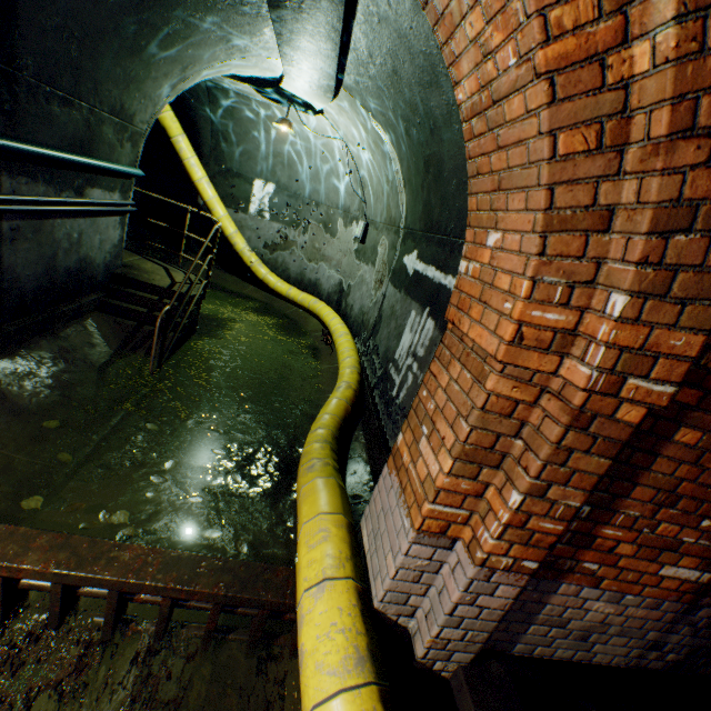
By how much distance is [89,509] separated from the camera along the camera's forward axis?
3145 mm

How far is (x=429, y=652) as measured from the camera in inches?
78.7

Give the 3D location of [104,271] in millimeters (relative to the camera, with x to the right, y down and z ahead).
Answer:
(-4030, -1349, 5719)

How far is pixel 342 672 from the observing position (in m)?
1.66

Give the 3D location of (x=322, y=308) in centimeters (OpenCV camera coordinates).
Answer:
(-85, -123, 927)

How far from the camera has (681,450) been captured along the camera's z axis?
1752 mm

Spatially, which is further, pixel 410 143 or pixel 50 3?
pixel 410 143

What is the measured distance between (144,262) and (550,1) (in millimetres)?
7682

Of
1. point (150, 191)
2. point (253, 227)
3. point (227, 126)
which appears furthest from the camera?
point (150, 191)

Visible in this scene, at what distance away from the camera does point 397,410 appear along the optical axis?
14.8ft

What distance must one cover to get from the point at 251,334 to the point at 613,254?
760 centimetres

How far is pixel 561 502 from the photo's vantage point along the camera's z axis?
1.67 metres

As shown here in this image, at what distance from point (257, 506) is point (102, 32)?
16.6ft

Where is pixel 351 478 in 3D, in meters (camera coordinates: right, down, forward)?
(-0.05, 1.44, 4.16)

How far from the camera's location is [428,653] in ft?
6.57

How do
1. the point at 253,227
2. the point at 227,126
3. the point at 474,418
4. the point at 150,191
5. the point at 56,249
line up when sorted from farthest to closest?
1. the point at 150,191
2. the point at 253,227
3. the point at 227,126
4. the point at 56,249
5. the point at 474,418

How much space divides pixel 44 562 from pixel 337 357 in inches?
232

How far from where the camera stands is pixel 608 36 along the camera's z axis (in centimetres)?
110

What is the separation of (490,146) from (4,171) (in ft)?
14.6

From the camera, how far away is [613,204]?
1287 millimetres

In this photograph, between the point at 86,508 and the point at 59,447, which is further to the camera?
the point at 59,447

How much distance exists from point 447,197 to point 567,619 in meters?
3.92

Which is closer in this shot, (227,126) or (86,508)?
(86,508)
